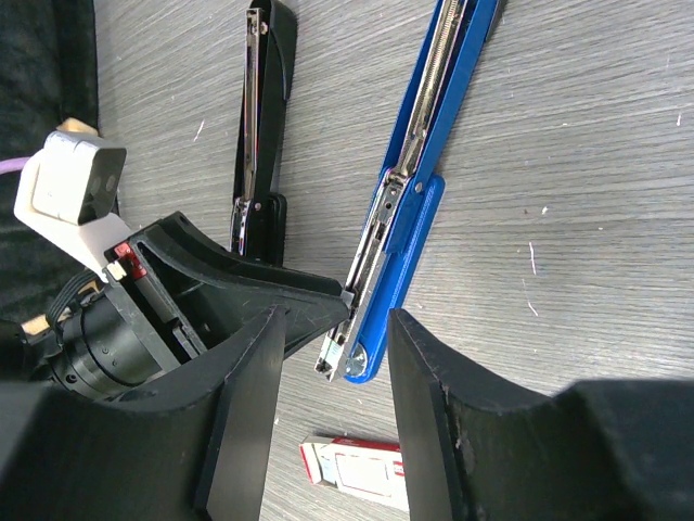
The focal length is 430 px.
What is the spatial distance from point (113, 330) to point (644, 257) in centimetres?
26.2

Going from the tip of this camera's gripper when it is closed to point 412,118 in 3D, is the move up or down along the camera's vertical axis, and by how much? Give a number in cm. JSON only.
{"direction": "up", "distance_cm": 9.6}

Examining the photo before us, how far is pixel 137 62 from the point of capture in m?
0.449

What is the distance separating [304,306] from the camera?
24.0 cm

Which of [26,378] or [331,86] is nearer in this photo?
[26,378]

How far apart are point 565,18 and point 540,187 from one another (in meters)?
0.078

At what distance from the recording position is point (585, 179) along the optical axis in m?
0.200

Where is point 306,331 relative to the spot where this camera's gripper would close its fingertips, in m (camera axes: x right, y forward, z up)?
(-0.018, 0.097, -0.020)

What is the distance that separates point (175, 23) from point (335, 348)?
13.47 inches

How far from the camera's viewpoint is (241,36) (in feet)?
1.119

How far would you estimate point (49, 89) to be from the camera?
1.572ft

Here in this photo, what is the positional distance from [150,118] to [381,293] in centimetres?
33.7

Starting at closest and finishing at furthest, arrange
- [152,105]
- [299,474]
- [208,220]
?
[299,474], [208,220], [152,105]

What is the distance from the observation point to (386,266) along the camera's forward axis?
0.830ft

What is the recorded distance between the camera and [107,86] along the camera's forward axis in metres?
0.499

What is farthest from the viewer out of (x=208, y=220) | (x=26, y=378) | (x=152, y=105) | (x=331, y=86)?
(x=152, y=105)

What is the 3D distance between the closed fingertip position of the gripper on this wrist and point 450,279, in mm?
121

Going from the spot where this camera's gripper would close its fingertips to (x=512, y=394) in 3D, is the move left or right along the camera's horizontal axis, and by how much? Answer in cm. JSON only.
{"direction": "right", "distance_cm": 3.2}

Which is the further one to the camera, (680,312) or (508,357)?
(508,357)

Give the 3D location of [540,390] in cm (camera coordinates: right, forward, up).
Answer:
(10.6, 22.4, -6.6)

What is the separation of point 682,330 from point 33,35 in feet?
2.024

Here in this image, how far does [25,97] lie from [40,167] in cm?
35.1

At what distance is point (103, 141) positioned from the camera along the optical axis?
22.7cm

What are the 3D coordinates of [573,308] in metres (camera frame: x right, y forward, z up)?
(0.115, 0.210, -0.022)

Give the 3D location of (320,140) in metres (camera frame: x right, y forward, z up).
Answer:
(-0.015, 0.301, 0.088)

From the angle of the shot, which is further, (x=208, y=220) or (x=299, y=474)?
(x=208, y=220)

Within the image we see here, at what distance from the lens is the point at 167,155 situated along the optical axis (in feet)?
1.423
